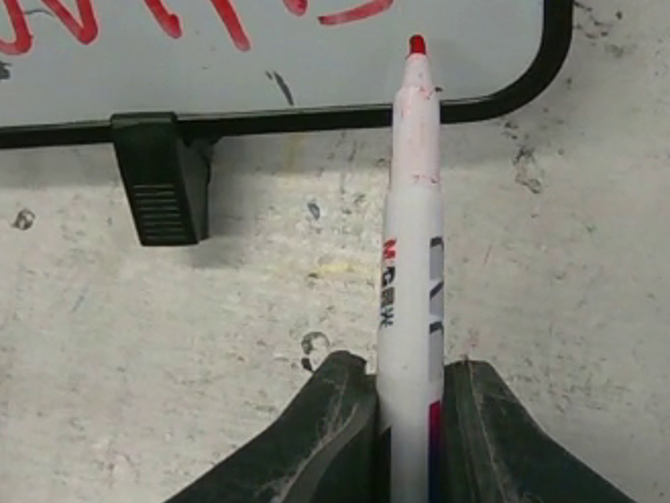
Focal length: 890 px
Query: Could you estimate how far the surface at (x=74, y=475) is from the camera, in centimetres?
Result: about 21.4 cm
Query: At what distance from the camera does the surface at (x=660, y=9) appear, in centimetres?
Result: about 20.5 cm
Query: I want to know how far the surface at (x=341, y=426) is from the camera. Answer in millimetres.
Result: about 106 mm
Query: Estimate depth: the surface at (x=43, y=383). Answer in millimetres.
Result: about 218 mm
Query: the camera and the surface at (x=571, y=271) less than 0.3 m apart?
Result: yep
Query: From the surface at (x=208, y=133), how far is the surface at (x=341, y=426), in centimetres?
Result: about 10.4 cm
